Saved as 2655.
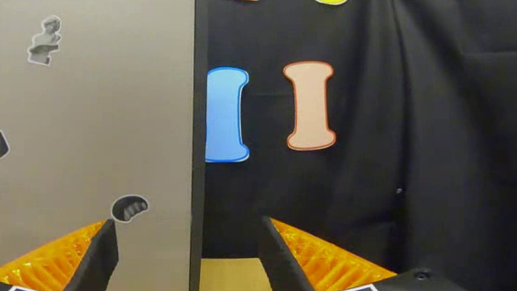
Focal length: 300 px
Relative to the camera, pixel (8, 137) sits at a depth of 0.24m.
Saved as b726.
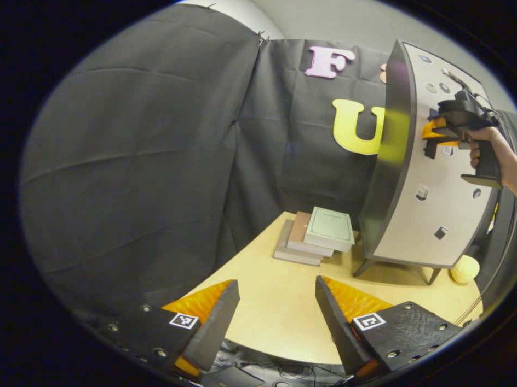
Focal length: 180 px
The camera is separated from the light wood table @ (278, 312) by 0.33m.
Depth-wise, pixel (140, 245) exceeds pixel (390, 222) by 0.26m.
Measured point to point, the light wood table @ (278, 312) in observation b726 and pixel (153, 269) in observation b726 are 0.68m apart.
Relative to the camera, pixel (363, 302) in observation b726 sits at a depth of 0.08m.
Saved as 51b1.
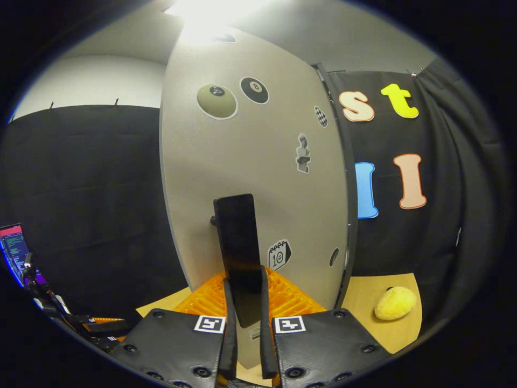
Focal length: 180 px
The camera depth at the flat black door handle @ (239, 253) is 0.11m.
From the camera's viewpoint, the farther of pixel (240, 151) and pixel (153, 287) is pixel (153, 287).
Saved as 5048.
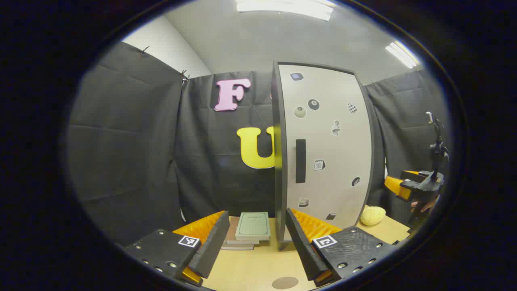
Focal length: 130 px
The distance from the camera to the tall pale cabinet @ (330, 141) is 0.39m.
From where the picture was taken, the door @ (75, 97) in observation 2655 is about 0.27m away.
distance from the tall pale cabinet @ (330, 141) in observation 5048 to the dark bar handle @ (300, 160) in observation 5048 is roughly 0.14m
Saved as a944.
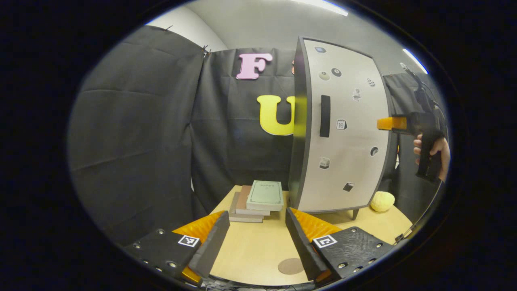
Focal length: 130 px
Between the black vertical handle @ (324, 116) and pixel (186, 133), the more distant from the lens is pixel (186, 133).
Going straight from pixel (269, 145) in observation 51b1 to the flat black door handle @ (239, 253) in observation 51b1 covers 0.13m.
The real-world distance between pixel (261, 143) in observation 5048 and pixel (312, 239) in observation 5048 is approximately 0.80m.
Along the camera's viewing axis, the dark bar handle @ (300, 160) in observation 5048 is 0.36m out.
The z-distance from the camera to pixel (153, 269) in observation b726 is 0.68m.
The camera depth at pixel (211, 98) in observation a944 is 0.87m.
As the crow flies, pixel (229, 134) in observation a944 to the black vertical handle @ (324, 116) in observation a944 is 0.67m.
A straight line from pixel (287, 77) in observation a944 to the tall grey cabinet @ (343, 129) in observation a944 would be 0.70m long.
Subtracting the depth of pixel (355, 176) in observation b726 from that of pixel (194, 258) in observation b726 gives 0.16m.
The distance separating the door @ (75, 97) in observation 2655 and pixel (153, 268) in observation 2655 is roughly 0.28m.
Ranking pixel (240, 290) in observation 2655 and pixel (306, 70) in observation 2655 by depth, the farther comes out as pixel (306, 70) in observation 2655.
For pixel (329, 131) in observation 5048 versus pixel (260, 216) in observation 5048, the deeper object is pixel (260, 216) in observation 5048.
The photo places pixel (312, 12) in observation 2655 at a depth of 0.89m.
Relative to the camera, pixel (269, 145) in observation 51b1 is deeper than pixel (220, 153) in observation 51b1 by 0.04m.
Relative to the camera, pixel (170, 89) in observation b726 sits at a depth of 0.53m.
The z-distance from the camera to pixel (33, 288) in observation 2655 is 0.07m.
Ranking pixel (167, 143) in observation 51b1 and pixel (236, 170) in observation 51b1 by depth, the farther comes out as pixel (236, 170) in observation 51b1.
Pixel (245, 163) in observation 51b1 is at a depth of 0.16m.
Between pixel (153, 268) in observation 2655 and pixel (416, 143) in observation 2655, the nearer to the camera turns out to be pixel (153, 268) in observation 2655.
